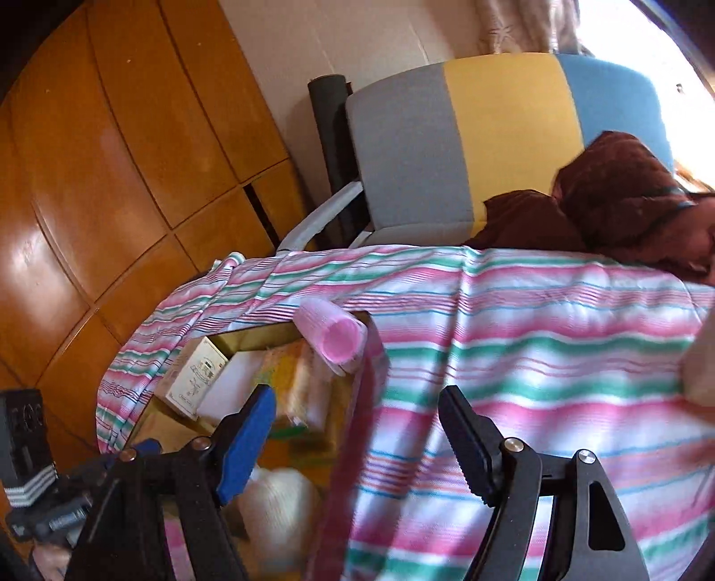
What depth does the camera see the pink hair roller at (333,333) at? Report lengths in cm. Roughly 18.9 centimeters.
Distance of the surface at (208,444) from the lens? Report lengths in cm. It's about 7.1 centimeters away.
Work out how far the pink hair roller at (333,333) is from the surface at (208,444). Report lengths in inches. They're about 4.9 inches apart.
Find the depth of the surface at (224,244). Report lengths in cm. Its depth is about 98.6 centimeters.
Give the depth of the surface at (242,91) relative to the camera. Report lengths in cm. It's roughly 89.9 centimeters from the lens.
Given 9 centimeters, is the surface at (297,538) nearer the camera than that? No
